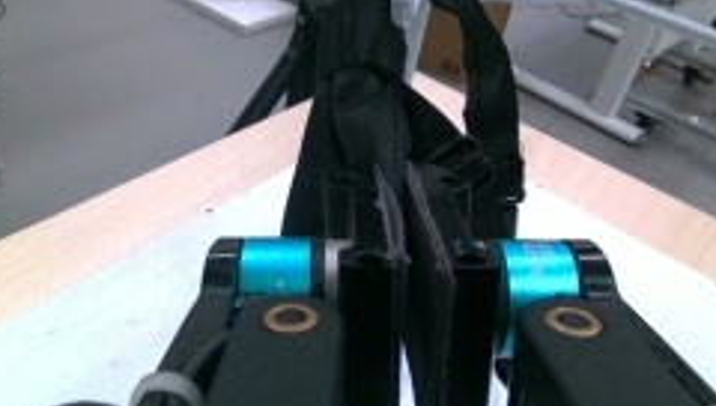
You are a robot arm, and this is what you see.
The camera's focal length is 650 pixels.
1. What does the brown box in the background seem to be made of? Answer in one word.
cardboard
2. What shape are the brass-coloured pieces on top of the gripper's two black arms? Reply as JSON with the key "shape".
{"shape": "ring"}
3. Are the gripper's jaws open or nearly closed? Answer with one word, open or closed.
closed
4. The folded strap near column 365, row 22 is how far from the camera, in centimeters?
13.3 centimetres
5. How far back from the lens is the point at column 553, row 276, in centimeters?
8.3 centimetres
